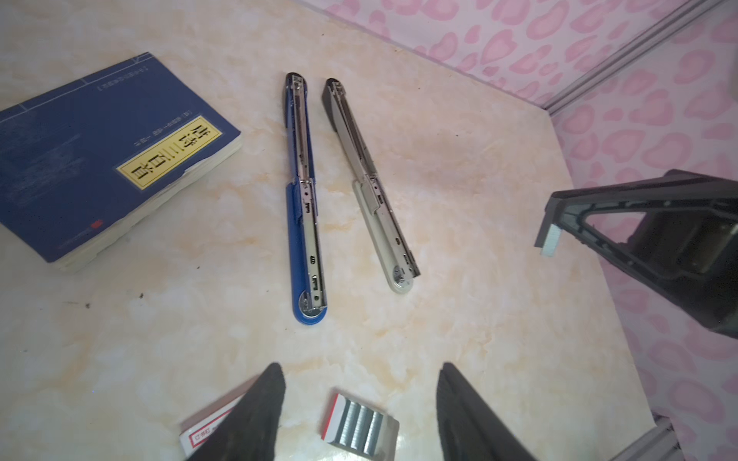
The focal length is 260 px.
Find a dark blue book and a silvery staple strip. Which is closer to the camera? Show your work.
Dark blue book: at (100, 160), depth: about 22.8 cm
Silvery staple strip: at (550, 239), depth: about 17.6 cm
Depths: 17.6 < 22.8
Closer to the camera: silvery staple strip
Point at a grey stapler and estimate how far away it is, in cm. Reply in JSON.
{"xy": [371, 187], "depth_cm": 33.6}
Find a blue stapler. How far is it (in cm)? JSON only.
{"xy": [306, 200], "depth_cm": 29.0}
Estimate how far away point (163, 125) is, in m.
0.258
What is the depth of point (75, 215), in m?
0.208
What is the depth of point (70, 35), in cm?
25.8
